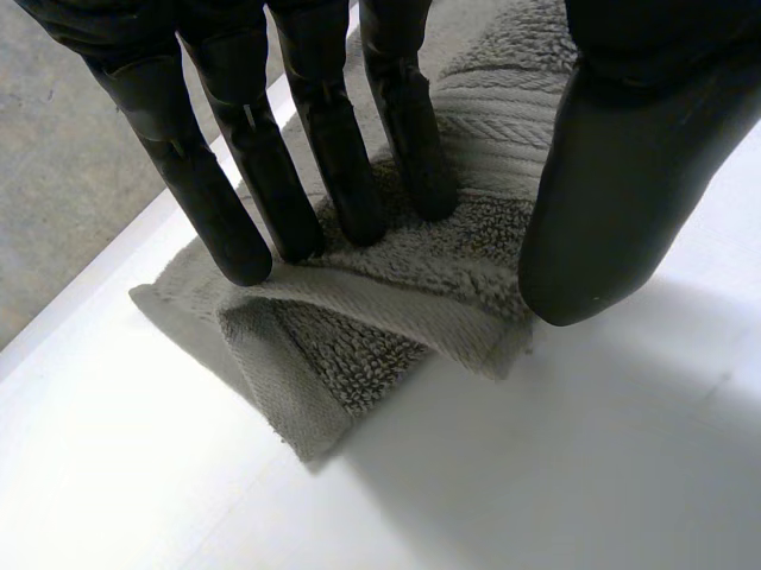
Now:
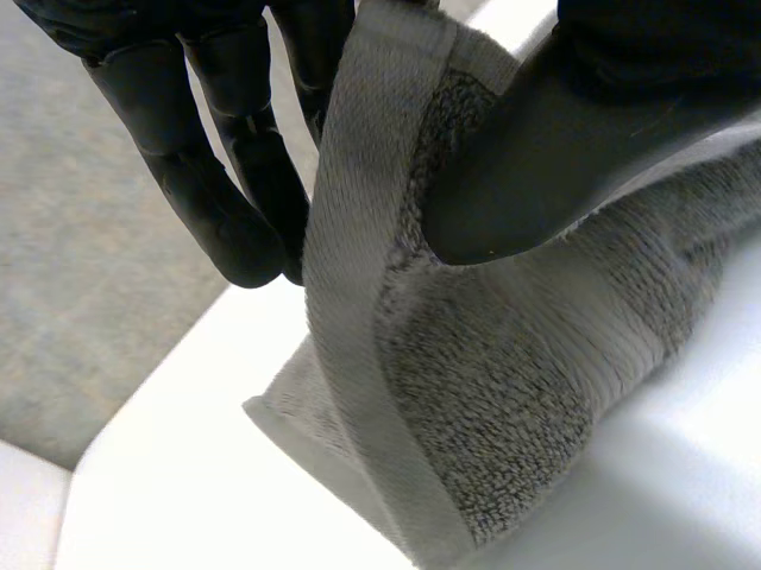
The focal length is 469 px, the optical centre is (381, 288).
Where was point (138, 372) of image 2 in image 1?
[50, 285]
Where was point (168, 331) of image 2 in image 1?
[84, 244]
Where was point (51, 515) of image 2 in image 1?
out of view
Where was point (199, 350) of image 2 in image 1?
[113, 261]
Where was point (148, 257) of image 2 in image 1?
[59, 160]
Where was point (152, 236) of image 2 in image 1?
[64, 137]
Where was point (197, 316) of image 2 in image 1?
[117, 230]
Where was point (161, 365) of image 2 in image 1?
[75, 279]
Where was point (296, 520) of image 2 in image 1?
[166, 395]
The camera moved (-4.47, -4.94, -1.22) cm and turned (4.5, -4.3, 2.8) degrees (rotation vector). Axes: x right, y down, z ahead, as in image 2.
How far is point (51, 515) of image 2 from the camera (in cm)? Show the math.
Match in image 1: out of view, so can't triangulate
Depth by eye ≈ 48.7 cm
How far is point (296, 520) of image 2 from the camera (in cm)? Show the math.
Match in image 1: (166, 395)
Lens distortion: small
Corrected for the turn = (166, 395) rotated by (-4.5, 4.3, -2.8) degrees = (209, 440)
Shift in x = 209 - 296 = -87 px
Pixels from centre = 209 - 381 = -172 px
Depth = (focal length × move right - pixels from centre × move ahead) / shift = (469 × (-4.47) - (-172) × (-1.22)) / (-87) = (-2096.43 - 209.84) / (-87) = -2306.27 / (-87) = 26.5 cm
